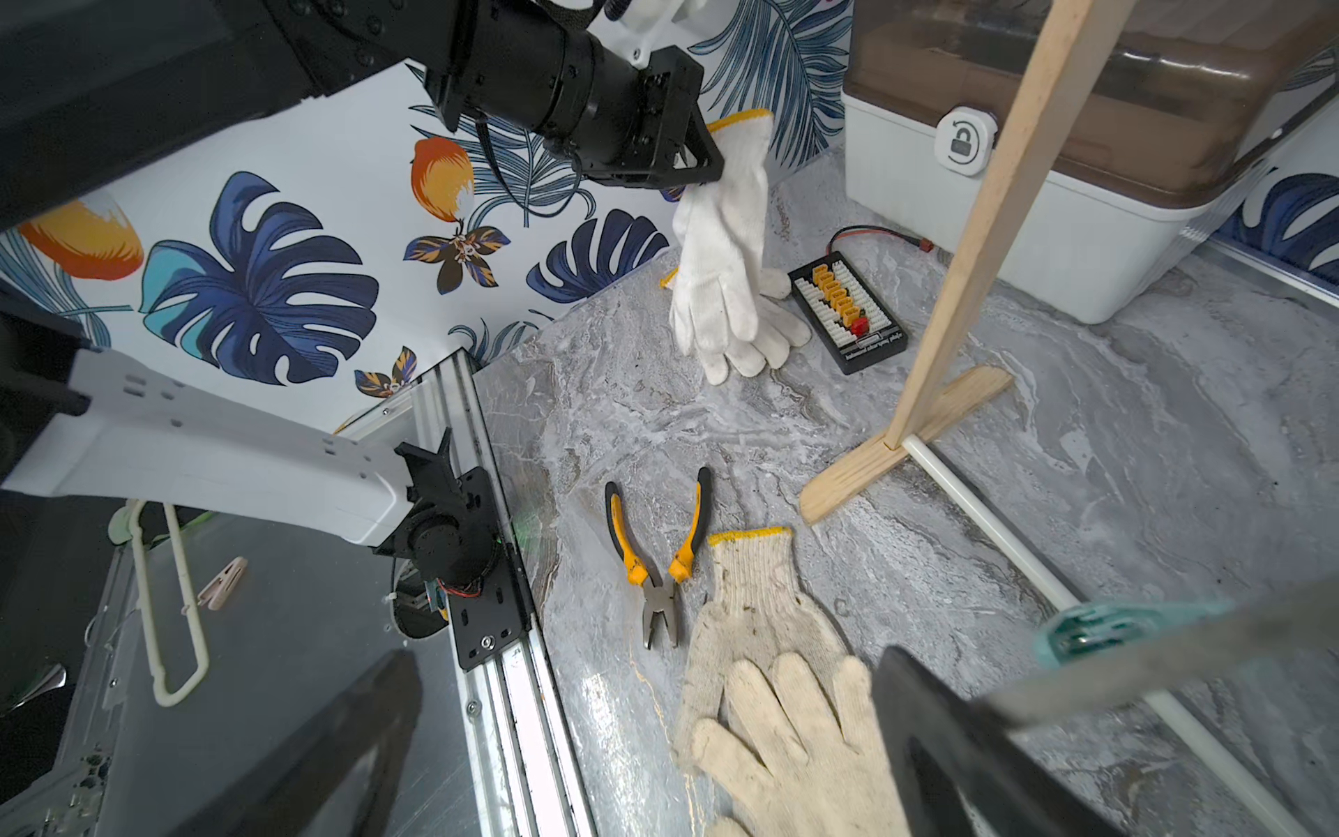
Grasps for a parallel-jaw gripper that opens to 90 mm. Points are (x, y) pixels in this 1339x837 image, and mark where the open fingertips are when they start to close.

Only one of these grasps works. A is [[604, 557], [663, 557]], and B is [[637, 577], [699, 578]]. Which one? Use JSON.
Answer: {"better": "A", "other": "finger_hits_object"}

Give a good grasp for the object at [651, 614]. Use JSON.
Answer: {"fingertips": [[628, 599], [660, 555]]}

